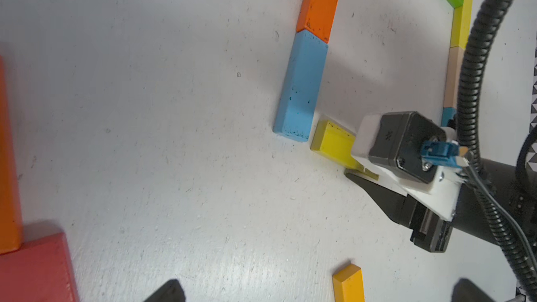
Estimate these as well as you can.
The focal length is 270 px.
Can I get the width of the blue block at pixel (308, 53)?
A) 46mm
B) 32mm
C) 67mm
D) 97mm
B
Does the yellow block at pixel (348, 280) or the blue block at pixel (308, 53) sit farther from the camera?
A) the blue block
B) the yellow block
B
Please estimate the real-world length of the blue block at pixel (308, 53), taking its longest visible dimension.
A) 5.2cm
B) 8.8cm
B
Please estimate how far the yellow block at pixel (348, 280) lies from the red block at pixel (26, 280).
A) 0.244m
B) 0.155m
A
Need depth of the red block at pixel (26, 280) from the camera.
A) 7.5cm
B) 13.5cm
B
